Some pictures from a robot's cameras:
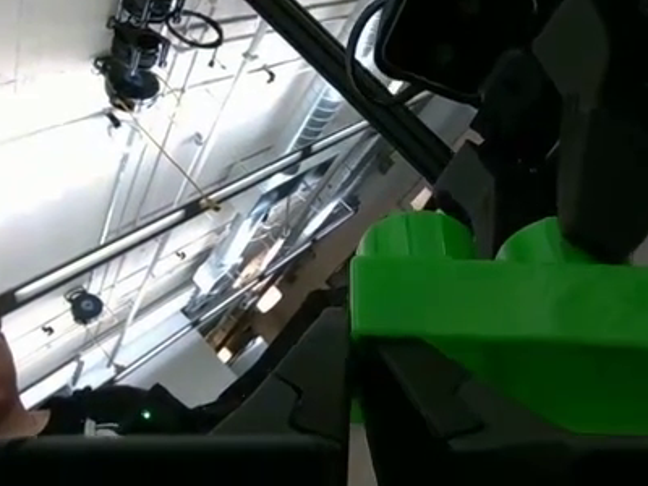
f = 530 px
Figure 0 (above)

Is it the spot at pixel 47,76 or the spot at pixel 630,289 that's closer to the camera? the spot at pixel 630,289
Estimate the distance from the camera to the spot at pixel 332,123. about 4.8 m
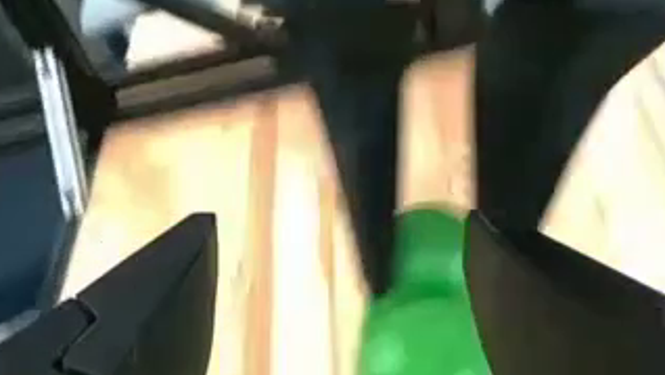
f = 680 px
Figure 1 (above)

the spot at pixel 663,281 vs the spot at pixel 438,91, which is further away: the spot at pixel 438,91
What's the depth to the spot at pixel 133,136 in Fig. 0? about 3.2 m
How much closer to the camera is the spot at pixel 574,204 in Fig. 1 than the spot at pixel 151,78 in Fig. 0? 2.3 m
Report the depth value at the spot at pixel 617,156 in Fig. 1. about 0.5 m
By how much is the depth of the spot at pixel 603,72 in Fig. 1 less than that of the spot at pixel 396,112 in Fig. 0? 0.5 m
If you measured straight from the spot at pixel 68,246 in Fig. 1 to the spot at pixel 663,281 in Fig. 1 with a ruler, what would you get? about 0.5 m
